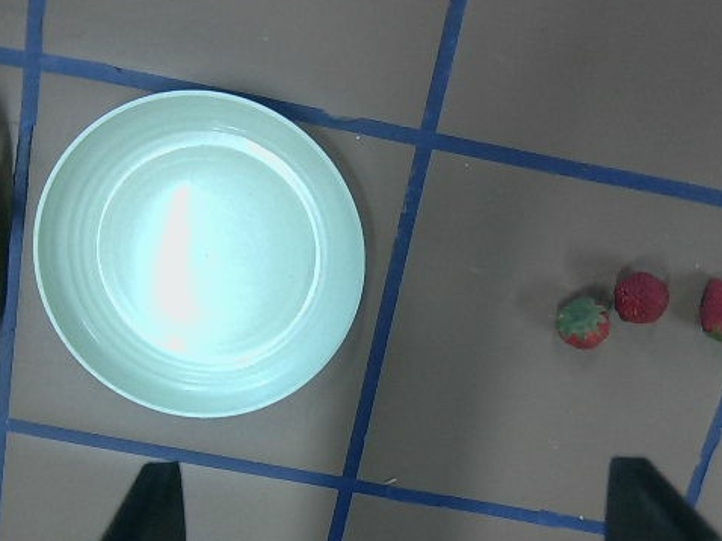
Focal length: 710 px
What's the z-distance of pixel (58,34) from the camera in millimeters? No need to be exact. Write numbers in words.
Four hundred fifteen millimetres.

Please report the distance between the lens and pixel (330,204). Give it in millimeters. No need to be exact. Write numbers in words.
Four hundred twenty-six millimetres.

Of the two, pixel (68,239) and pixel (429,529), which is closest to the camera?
Pixel (68,239).

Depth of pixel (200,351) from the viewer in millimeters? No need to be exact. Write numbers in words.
Four hundred forty-six millimetres.

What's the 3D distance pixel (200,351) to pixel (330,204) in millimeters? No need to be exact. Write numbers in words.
One hundred twenty-five millimetres.

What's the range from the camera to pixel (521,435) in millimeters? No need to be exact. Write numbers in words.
Four hundred seventy-six millimetres.

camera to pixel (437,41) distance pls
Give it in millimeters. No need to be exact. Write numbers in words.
Four hundred twenty-four millimetres.

